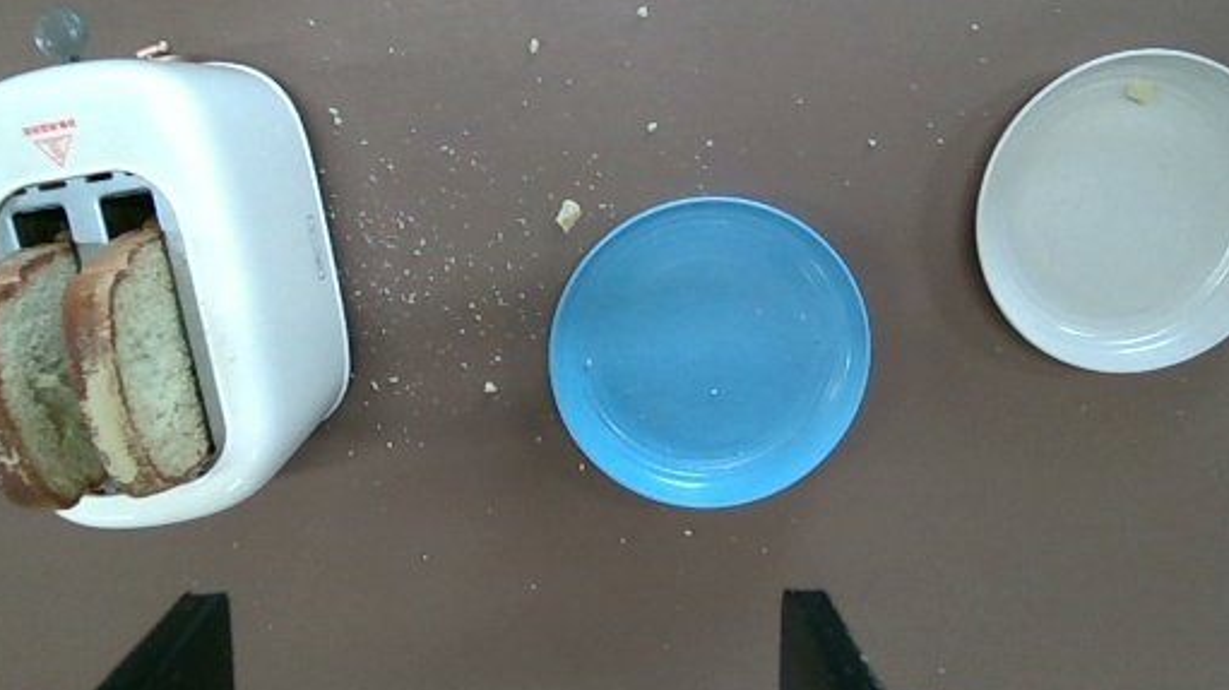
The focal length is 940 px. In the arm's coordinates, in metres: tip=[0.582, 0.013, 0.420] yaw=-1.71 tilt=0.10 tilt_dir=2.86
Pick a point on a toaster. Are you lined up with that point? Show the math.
Toaster: pixel (92, 150)
Going straight down, the gripper lands at: (561, 231)
Offset right in the picture ≈ -0.206 m
Offset up in the picture ≈ 0.066 m
Picture right, in the arm's axes = (cos(yaw), sin(yaw)) = (cos(-1.71), sin(-1.71)) = (-0.139, -0.990)
Picture up, in the arm's axes = (-sin(yaw), cos(yaw)) = (0.990, -0.139)
Move = offset right × picture right + offset up × picture up = -0.206 × (-0.139, -0.990) + 0.066 × (0.990, -0.139) = (0.094, 0.195) m
New position = tip + move = (0.582, 0.013) + (0.094, 0.195) = (0.676, 0.208) m
Length of the move = √(0.094² + 0.195²) = 0.216 m
Lined up (within 0.02 m)? 0.216 ≥ 0.02, so no
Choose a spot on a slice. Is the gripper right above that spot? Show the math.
Slice: pixel (13, 385)
Going straight down, the gripper lands at: (561, 231)
Offset right in the picture ≈ -0.217 m
Offset up in the picture ≈ -0.023 m
Picture right, in the arm's axes = (cos(yaw), sin(yaw)) = (cos(-1.71), sin(-1.71)) = (-0.139, -0.990)
Picture up, in the arm's axes = (-sin(yaw), cos(yaw)) = (0.990, -0.139)
Move = offset right × picture right + offset up × picture up = -0.217 × (-0.139, -0.990) + (-0.023) × (0.990, -0.139) = (0.007, 0.218) m
New position = tip + move = (0.582, 0.013) + (0.007, 0.218) = (0.589, 0.231) m
Length of the move = √(0.007² + 0.218²) = 0.218 m
Lined up (within 0.02 m)? 0.218 ≥ 0.02, so no
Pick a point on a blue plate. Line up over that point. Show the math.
Blue plate: pixel (713, 330)
Going straight down, the gripper lands at: (561, 231)
Offset right in the picture ≈ 0.095 m
Offset up in the picture ≈ -0.063 m
Picture right, in the arm's axes = (cos(yaw), sin(yaw)) = (cos(-1.71), sin(-1.71)) = (-0.139, -0.990)
Picture up, in the arm's axes = (-sin(yaw), cos(yaw)) = (0.990, -0.139)
Move = offset right × picture right + offset up × picture up = 0.095 × (-0.139, -0.990) + (-0.063) × (0.990, -0.139) = (-0.076, -0.085) m
New position = tip + move = (0.582, 0.013) + (-0.076, -0.085) = (0.506, -0.072) m
Length of the move = √((-0.076)² + (-0.085)²) = 0.114 m
Lined up to begin with (within 0.02 m)? 0.114 ≥ 0.02, so no
